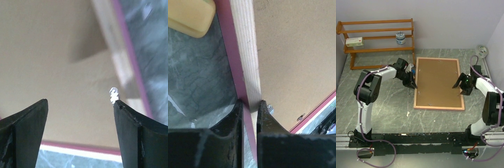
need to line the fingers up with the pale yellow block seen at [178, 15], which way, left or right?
left

